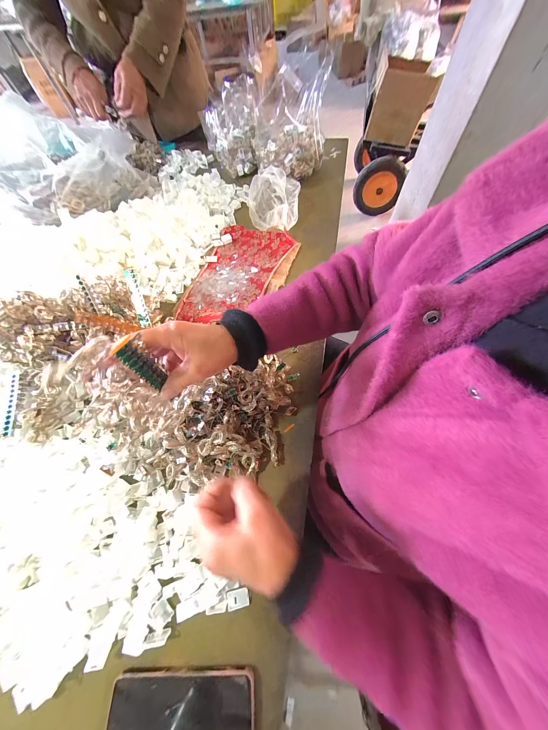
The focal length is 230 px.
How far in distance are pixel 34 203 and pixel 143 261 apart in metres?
0.270

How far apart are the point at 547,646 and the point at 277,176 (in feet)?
2.793

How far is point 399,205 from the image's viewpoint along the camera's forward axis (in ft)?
4.340

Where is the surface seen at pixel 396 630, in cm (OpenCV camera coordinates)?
(10.7, 23.3, 20.4)

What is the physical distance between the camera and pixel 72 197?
560mm

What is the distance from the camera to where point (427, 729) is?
16.9 cm

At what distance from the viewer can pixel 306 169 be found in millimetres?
689

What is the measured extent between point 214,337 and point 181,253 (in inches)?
16.54

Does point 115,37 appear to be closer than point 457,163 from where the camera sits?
Yes

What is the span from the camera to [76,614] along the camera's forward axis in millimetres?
298

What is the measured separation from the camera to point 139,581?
0.313m

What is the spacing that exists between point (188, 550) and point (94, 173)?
84.6 centimetres

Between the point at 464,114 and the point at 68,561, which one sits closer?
the point at 68,561

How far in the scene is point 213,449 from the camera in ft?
1.143

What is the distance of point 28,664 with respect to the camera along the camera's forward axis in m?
0.287

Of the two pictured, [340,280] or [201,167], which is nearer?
[340,280]

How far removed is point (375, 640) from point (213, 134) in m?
1.141

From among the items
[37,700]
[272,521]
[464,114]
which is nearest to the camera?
[272,521]

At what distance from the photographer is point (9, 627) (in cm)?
30.5

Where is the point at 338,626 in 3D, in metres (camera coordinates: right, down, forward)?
(0.058, 0.236, 0.209)

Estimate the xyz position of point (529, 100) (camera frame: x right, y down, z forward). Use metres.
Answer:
(0.794, -0.821, 0.722)

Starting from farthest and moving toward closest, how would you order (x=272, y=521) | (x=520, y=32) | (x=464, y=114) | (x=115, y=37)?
1. (x=464, y=114)
2. (x=115, y=37)
3. (x=520, y=32)
4. (x=272, y=521)

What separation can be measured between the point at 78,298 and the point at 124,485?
0.353 meters
